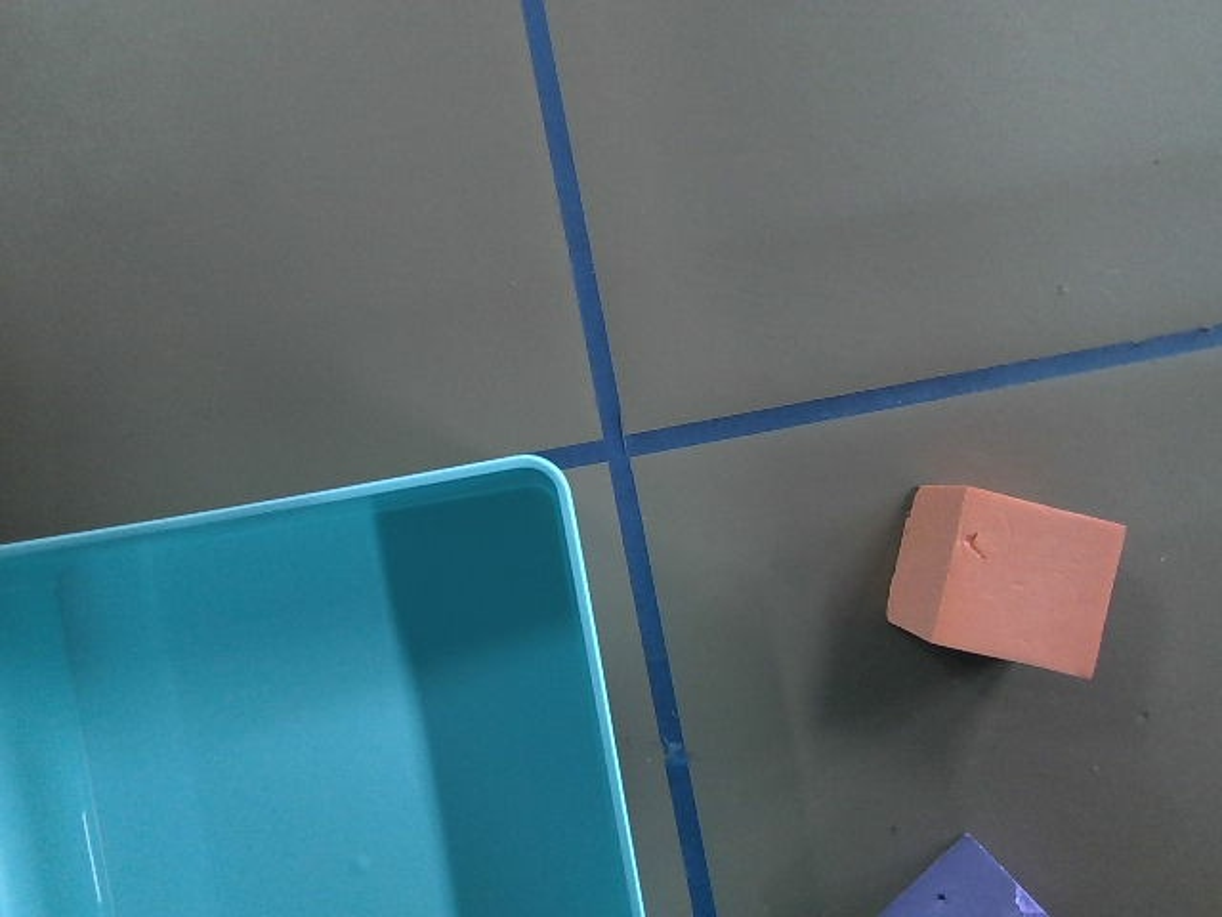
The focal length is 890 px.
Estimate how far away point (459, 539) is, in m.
0.386
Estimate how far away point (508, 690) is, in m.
0.387
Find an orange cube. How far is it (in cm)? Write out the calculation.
Location: (1003, 577)
Endpoints: (986, 653), (1022, 501)
Size in pixels = √((1022 − 986)² + (653 − 501)²) = 156 px
Actual size ≈ 5.9 cm
Distance = focal length × actual size ÷ size in pixels = 890 × 5.9 ÷ 156 = 33.7 cm
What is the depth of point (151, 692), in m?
0.384
